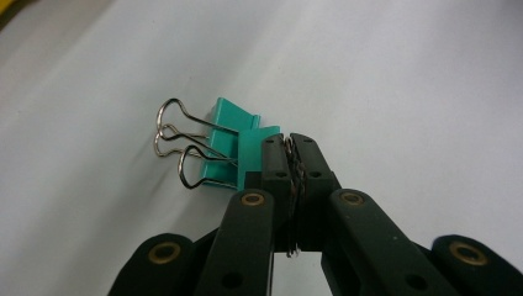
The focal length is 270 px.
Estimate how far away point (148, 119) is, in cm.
14.8
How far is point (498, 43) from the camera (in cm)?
17.8
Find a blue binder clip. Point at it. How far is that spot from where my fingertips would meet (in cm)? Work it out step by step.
Where the fingertips would meet: pixel (284, 166), depth: about 11.4 cm
Blue binder clip: pixel (231, 156), depth: about 12.4 cm
Forward = object depth - fingertip depth = 12.4 - 11.4 = 1.0 cm
Right of the fingertips: about -2.4 cm
Down from the fingertips: about -0.4 cm
Distance = sqrt(forward^2 + right^2 + down^2) = sqrt(1.0^2 + (-2.4)^2 + (-0.4)^2) = 2.6 cm
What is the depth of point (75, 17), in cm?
15.7
